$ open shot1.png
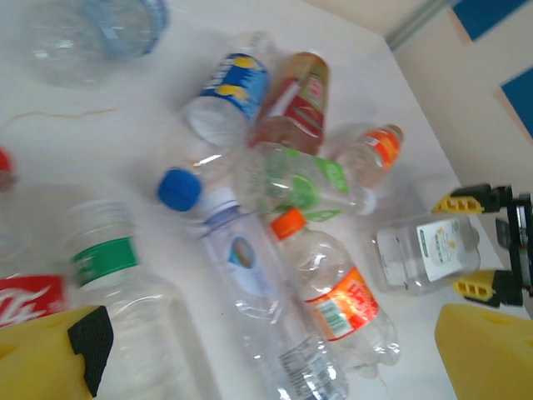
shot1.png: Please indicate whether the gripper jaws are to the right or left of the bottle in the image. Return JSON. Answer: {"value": "left"}
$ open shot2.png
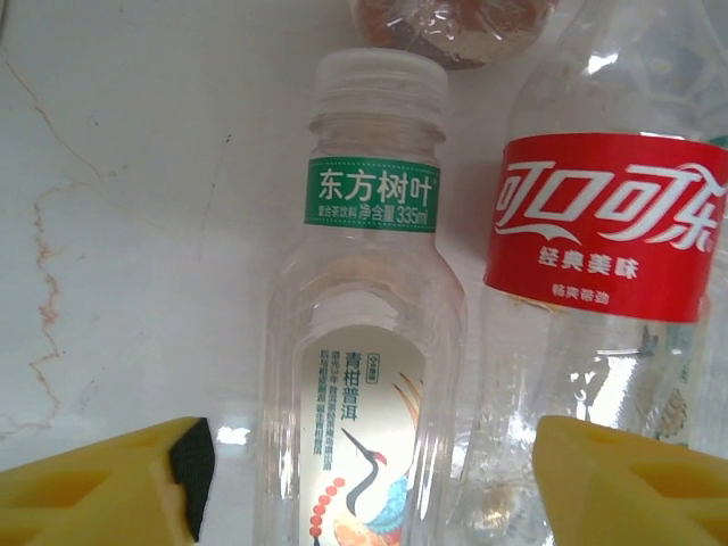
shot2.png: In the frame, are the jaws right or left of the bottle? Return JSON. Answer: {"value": "left"}
